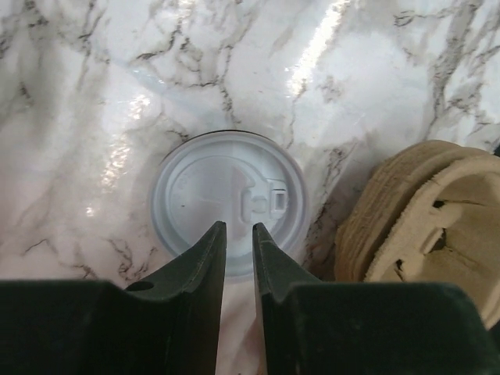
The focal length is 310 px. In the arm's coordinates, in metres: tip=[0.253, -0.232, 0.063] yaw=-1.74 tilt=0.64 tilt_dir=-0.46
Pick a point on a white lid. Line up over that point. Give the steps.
White lid: at (233, 177)
Going straight down, the gripper lands at: (227, 204)
Gap right in the picture ~ 0.004 m
Gap up in the picture ~ 0.018 m
Picture right, in the arm's axes = (cos(yaw), sin(yaw)) = (cos(-1.74), sin(-1.74)) = (-0.168, -0.986)
Picture up, in the arm's axes = (-sin(yaw), cos(yaw)) = (0.986, -0.168)
Move = gap right * picture right + gap up * picture up = 0.004 * (-0.168, -0.986) + 0.018 * (0.986, -0.168) = (0.017, -0.007) m
Target = tip + move = (0.253, -0.232) + (0.017, -0.007) = (0.270, -0.239) m
Distance to move = sqrt(0.017**2 + (-0.007)**2) = 0.018 m
Lined up to begin with (within 0.02 m)? 0.018 < 0.02, so yes
